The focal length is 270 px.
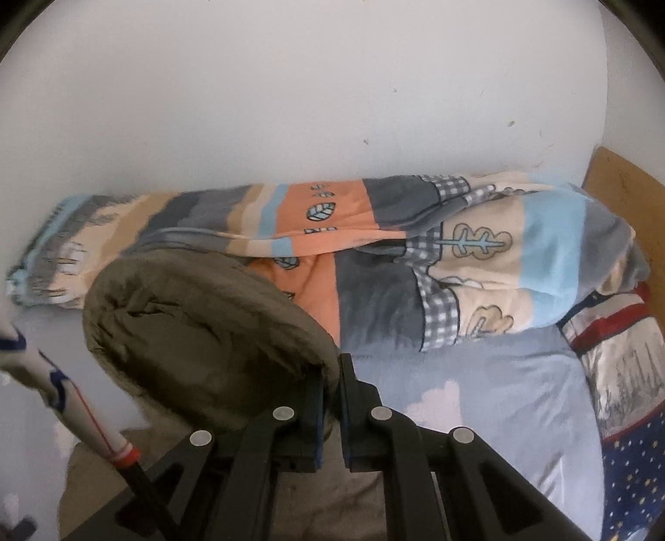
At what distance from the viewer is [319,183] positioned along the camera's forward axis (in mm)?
611

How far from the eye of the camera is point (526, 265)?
34.3cm

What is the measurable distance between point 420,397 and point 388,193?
1.172 feet

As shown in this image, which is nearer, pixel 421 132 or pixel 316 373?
pixel 316 373

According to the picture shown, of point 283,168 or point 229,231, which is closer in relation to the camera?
point 229,231

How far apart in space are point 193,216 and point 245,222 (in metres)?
0.127

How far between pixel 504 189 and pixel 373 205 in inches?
9.87

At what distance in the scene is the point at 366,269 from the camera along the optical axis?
15.96 inches

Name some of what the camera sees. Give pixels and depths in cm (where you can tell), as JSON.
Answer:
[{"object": "patterned blanket", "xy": [374, 260], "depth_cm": 41.9}, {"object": "wooden headboard", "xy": [634, 200]}, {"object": "hood", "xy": [201, 330]}]

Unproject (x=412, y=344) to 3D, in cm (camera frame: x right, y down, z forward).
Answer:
(11.6, 10.5, 36.0)

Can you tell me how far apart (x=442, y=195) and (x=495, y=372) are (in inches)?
12.37

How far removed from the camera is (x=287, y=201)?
0.509 m

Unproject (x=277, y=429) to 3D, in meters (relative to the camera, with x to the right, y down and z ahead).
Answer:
(-0.017, 0.048, 0.069)

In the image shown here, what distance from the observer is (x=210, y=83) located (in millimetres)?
581

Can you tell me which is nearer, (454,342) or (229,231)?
(454,342)

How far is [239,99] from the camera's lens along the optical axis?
618 mm

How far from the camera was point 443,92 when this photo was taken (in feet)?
1.855

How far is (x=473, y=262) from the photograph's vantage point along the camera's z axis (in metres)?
0.384
